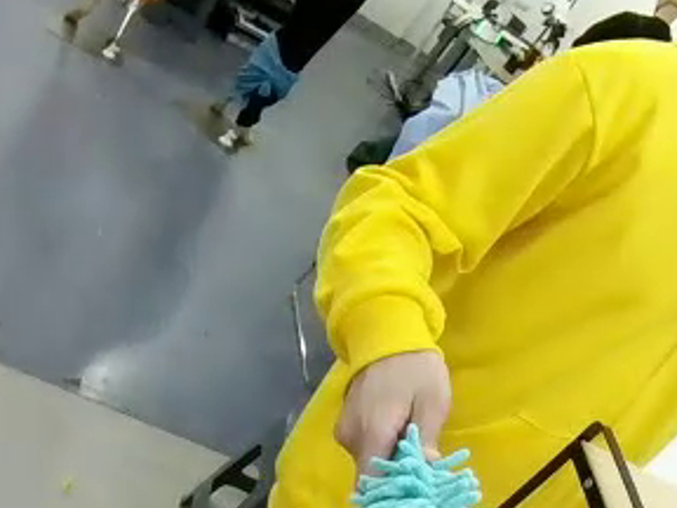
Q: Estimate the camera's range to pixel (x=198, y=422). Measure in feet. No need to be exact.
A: 7
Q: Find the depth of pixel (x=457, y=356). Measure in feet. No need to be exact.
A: 3
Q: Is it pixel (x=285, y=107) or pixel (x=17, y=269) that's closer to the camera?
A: pixel (x=17, y=269)
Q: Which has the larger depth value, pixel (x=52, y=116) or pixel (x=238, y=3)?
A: pixel (x=238, y=3)
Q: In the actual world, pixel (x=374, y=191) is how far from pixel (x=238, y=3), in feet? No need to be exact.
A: 13
